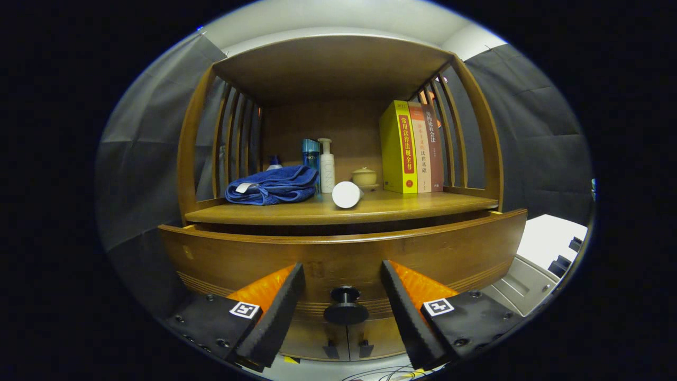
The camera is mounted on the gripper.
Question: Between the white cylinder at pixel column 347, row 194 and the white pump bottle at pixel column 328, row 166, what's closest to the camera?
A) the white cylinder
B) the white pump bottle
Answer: A)

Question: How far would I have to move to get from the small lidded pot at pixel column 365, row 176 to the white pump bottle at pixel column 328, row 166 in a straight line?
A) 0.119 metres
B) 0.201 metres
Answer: A)

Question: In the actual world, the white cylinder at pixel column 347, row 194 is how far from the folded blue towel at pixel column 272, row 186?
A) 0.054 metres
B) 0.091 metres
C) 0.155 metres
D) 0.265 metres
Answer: C)

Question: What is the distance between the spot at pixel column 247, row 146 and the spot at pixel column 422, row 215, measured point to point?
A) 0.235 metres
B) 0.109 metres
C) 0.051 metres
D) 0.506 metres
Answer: D)

